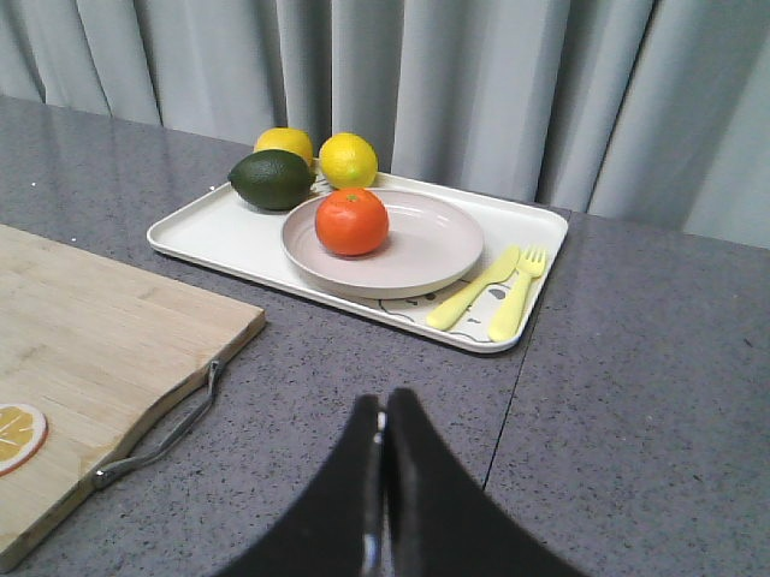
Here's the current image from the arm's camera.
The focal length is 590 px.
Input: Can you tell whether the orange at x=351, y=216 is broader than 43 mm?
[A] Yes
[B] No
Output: A
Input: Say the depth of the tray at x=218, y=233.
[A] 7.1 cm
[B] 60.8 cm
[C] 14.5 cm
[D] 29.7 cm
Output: B
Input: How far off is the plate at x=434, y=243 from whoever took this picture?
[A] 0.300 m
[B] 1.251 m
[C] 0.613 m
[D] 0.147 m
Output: C
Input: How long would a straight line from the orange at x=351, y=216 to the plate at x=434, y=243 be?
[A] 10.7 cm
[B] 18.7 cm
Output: A
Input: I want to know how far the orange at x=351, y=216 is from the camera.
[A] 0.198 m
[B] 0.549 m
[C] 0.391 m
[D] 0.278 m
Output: B
